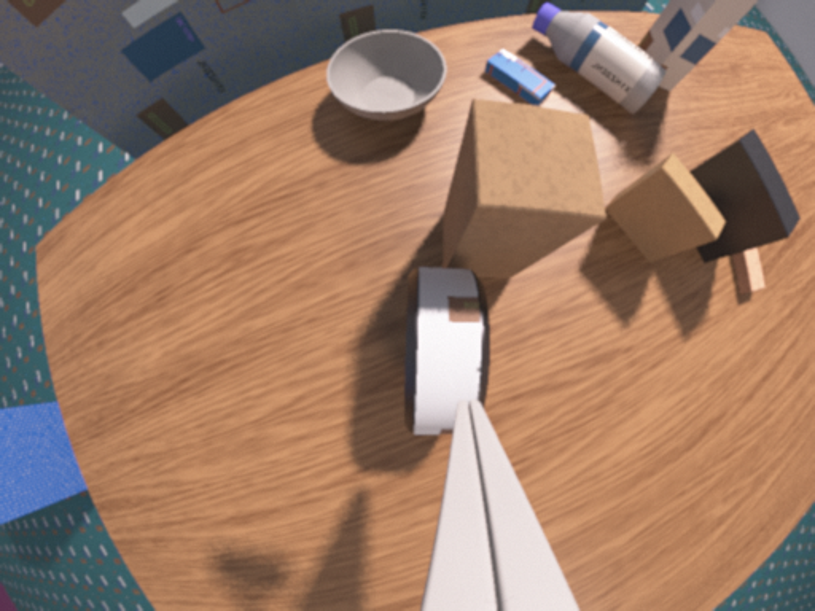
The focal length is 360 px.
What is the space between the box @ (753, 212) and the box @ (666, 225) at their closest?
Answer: 40 millimeters.
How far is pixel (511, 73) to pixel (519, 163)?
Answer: 186 millimeters.
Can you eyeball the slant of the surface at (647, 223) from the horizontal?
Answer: 90 deg.
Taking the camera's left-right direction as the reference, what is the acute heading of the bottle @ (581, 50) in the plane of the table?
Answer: 38 deg.
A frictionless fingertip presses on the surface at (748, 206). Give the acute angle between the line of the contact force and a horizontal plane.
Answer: 0 deg.
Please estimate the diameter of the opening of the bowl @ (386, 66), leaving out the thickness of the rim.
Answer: 79 millimeters.
